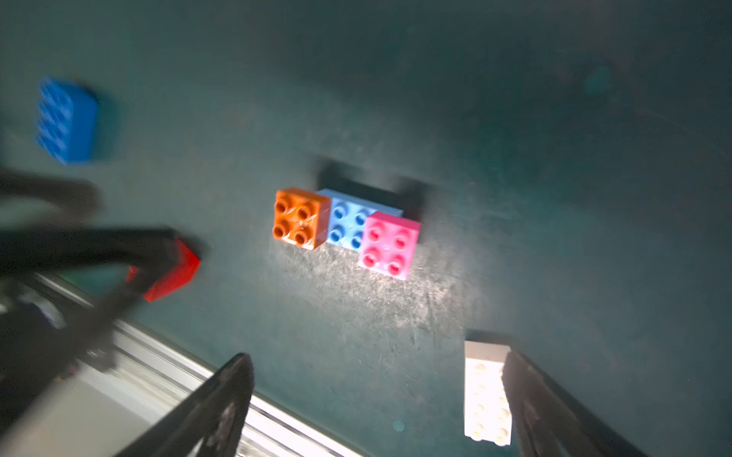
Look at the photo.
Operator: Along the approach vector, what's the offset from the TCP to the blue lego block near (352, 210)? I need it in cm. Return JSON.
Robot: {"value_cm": 10.0}
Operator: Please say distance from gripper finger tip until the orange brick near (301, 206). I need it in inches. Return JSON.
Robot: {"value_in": 4.0}
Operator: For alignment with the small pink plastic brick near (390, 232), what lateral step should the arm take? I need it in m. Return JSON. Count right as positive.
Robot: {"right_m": 0.012}
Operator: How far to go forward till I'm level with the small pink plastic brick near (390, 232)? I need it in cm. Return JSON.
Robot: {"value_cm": 7.6}
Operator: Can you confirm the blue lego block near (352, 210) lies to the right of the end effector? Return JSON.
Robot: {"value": false}
